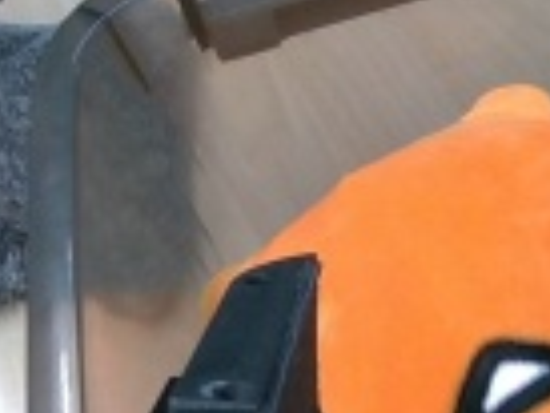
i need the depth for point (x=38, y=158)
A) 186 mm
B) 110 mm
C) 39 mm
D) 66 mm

A

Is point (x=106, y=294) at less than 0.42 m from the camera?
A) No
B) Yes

B

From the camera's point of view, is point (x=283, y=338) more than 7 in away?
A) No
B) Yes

A

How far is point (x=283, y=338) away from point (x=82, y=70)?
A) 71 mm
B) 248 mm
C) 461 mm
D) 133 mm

D

